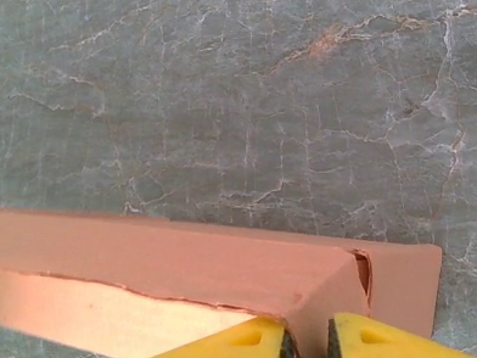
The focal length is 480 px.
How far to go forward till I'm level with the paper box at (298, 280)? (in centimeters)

0.7 cm

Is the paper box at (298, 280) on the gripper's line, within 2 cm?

yes

